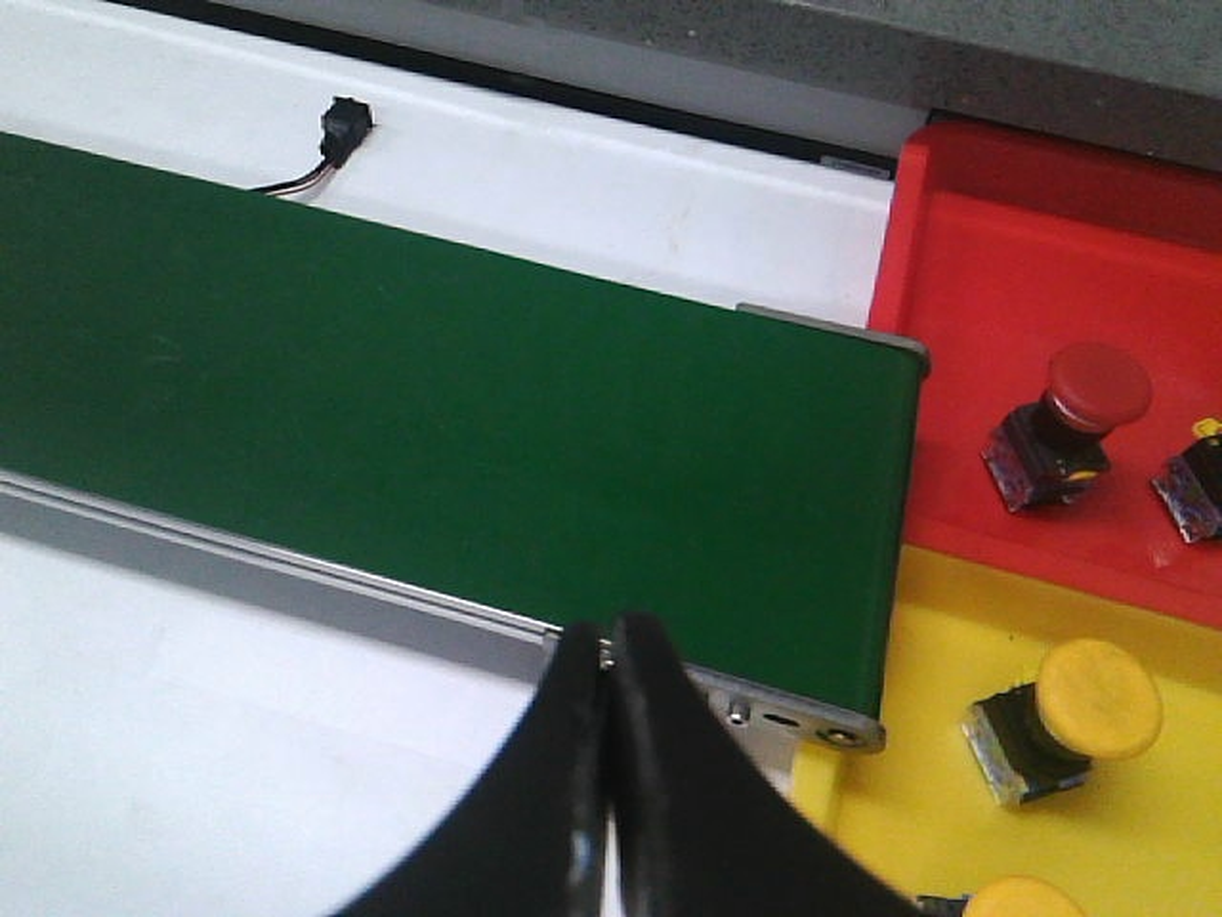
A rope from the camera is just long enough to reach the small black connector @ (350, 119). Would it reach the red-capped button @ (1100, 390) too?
yes
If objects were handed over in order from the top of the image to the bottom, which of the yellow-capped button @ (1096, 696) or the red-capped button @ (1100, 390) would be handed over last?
the yellow-capped button
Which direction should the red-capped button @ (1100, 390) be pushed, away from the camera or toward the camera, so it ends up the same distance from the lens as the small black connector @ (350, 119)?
away from the camera
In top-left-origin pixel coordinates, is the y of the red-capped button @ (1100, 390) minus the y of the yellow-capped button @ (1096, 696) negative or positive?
negative
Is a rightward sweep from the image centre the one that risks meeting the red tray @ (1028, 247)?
yes
